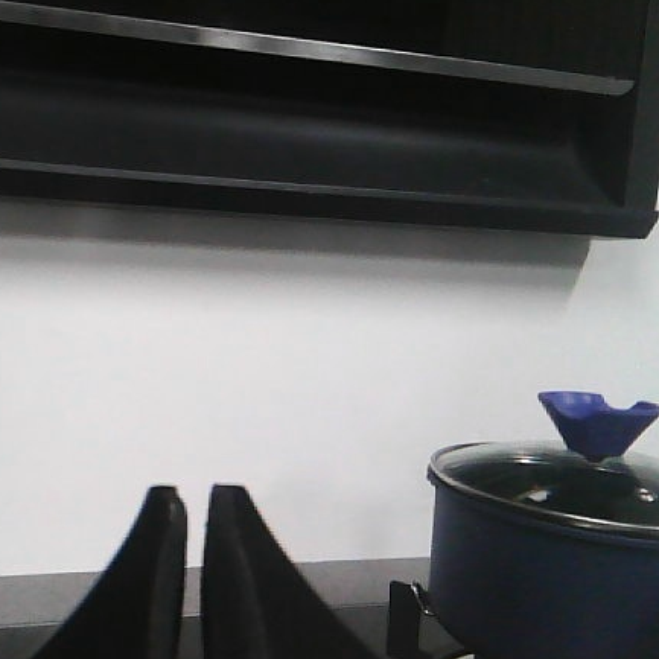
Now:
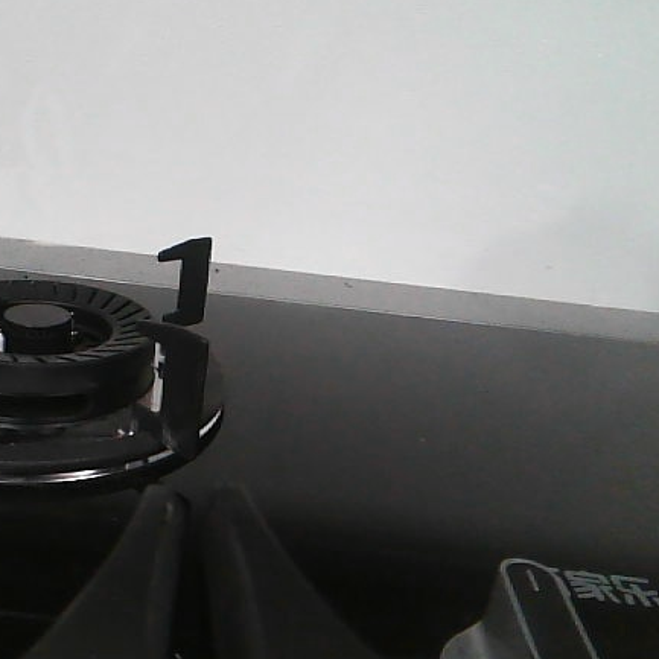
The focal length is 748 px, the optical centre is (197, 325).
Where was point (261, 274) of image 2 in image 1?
[13, 585]
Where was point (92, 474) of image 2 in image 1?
out of view
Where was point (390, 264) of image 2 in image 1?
hidden
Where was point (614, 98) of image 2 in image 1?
[293, 389]
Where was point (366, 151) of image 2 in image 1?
[99, 453]
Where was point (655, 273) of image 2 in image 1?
[357, 524]
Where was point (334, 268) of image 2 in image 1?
[85, 563]
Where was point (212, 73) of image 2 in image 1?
out of view
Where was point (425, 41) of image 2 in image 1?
[135, 359]
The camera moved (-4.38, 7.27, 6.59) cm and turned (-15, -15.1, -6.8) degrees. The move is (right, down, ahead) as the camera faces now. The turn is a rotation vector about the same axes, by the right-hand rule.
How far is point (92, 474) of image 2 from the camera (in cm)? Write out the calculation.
Same point in image 1: out of view, so can't triangulate
Estimated depth ≈ 28.5 cm
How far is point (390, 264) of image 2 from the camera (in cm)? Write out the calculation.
Same point in image 1: hidden, so can't triangulate
Estimated depth ≈ 60.7 cm
